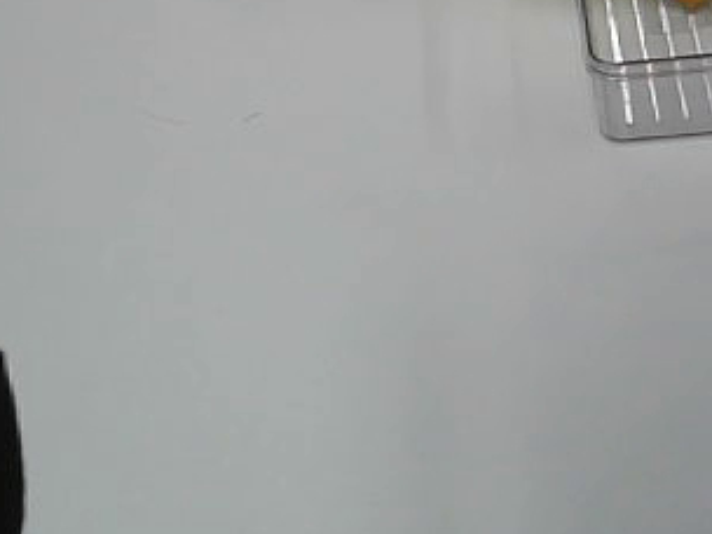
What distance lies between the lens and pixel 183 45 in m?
0.50

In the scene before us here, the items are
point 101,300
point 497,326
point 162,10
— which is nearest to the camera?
point 497,326

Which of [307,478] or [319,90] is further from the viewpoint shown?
[319,90]

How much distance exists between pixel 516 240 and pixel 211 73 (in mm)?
156

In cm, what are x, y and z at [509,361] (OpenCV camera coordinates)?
(5.2, 3.2, 39.4)

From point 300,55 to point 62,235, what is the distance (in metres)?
0.12

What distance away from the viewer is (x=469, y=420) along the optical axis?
0.38 m

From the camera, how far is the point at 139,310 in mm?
429

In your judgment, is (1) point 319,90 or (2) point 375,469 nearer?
(2) point 375,469

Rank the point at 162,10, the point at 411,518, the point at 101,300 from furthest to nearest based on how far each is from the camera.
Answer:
the point at 162,10
the point at 101,300
the point at 411,518

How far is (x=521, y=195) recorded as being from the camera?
1.416 ft

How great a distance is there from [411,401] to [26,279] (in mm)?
155

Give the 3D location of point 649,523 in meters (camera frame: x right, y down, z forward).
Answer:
(0.089, 0.077, 0.357)

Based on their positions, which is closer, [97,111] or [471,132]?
[471,132]

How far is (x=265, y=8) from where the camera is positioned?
0.51 m

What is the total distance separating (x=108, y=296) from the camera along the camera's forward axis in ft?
1.43

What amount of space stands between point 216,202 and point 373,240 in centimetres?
6.5

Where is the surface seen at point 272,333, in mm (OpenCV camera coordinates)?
(-29, 23, 415)

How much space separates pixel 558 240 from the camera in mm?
418

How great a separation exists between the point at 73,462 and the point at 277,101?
16.1 cm

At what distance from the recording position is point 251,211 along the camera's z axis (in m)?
0.45

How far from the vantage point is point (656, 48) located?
460 mm

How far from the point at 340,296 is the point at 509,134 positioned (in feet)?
0.31
